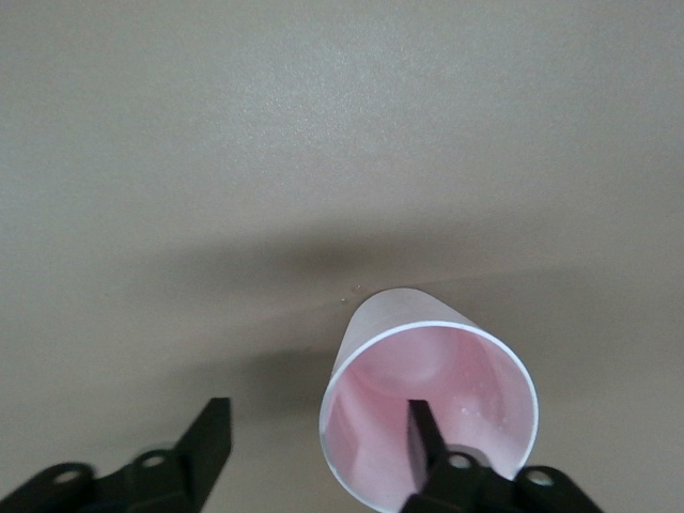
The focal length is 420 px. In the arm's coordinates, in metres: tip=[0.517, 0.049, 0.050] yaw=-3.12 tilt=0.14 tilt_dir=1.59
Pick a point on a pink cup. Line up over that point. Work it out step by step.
Pink cup: pixel (463, 369)
Spot straight below the gripper: (319, 417)
Gap right in the image ≈ 0.068 m
Gap up in the image ≈ 0.000 m
Image right, in the arm's axes = (cos(yaw), sin(yaw)) = (cos(-3.12), sin(-3.12)) = (-1.000, -0.022)
Image up, in the arm's axes = (-sin(yaw), cos(yaw)) = (0.022, -1.000)
Move = gap right × image right + gap up × image up = 0.068 × (-1.000, -0.022) + 0.000 × (0.022, -1.000) = (-0.068, -0.001) m
Target = tip + move = (0.517, 0.049) + (-0.068, -0.001) = (0.449, 0.048) m
Length of the move = √((-0.068)² + (-0.001)²) = 0.068 m
Lined up already (within 0.02 m)? 0.068 ≥ 0.02, so no
